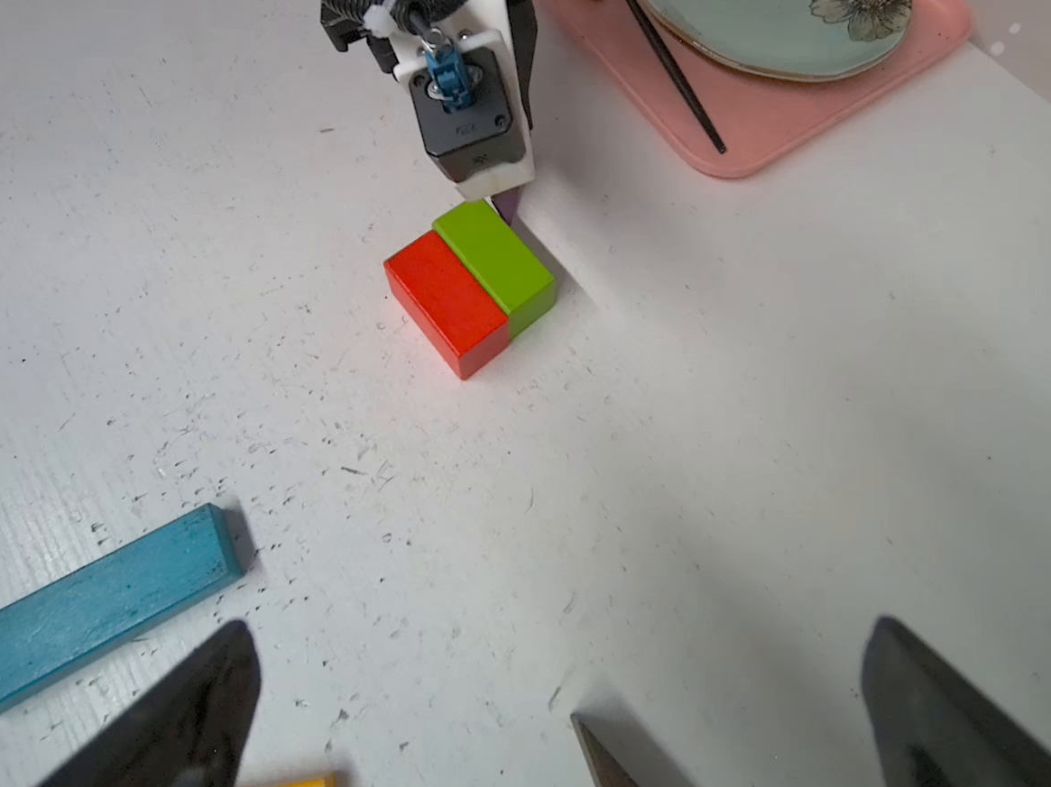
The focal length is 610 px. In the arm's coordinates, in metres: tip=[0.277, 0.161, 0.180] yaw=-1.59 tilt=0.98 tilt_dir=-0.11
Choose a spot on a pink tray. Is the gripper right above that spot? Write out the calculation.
Pink tray: pixel (769, 116)
Spot straight below the gripper: (511, 664)
Error right in the image ≈ 0.149 m
Error up in the image ≈ 0.285 m
Image right, in the arm's axes = (cos(yaw), sin(yaw)) = (cos(-1.59), sin(-1.59)) = (-0.019, -1.000)
Image up, in the arm's axes = (-sin(yaw), cos(yaw)) = (1.000, -0.019)
Move = error right × image right + error up × image up = 0.149 × (-0.019, -1.000) + 0.285 × (1.000, -0.019) = (0.282, -0.154) m
Target = tip + move = (0.277, 0.161) + (0.282, -0.154) = (0.559, 0.007) m
Length of the move = √(0.282² + (-0.154)²) = 0.321 m
Lined up (within 0.02 m)? 0.321 ≥ 0.02, so no
